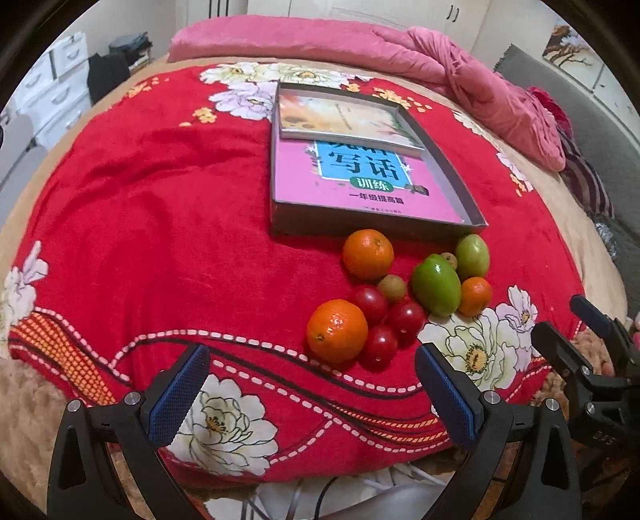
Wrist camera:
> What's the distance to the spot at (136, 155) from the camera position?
21.2 centimeters.
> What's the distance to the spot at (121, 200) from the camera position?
18.8 centimeters.
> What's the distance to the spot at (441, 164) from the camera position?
28.2 centimeters.
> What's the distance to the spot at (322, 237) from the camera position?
20.6 centimeters.
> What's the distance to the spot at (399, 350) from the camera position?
17.5 centimeters.
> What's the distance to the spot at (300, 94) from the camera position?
32.5 centimeters.
